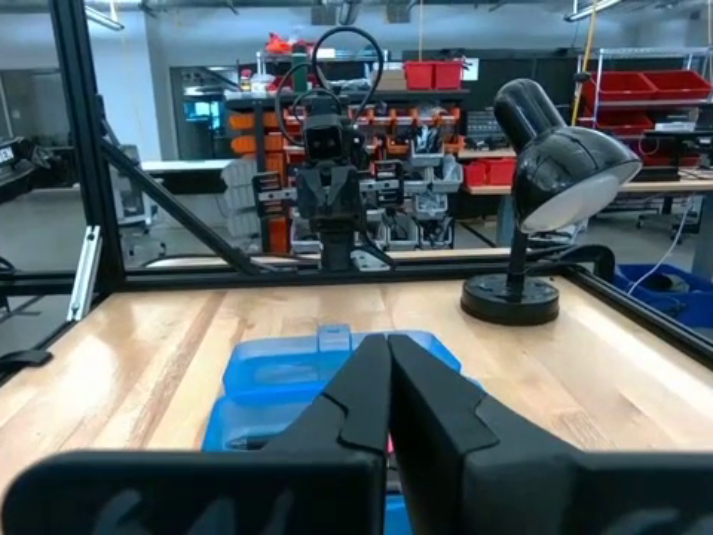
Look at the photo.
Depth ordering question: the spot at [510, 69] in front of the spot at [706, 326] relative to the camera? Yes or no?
No.

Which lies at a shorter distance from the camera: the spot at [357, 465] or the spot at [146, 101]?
Between the spot at [146, 101] and the spot at [357, 465], the nearer to the camera turns out to be the spot at [357, 465].

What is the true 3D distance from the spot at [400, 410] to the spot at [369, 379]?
Measured in 3D, the distance from the spot at [400, 410] to the spot at [369, 379] is 0.010 metres.

